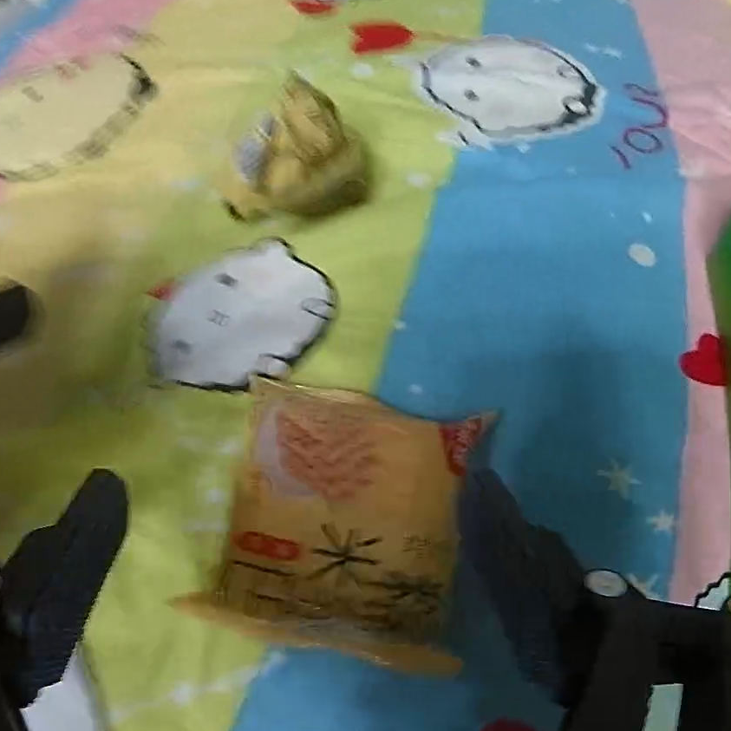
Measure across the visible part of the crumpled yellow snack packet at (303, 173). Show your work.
Actual size ≈ 5.1 cm
Edges: (249, 131), (347, 207)
Apparent size = √((347 - 249)² + (207 - 131)²) = 124 px
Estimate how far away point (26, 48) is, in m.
0.363
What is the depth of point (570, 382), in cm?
16.9
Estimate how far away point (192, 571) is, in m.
0.157
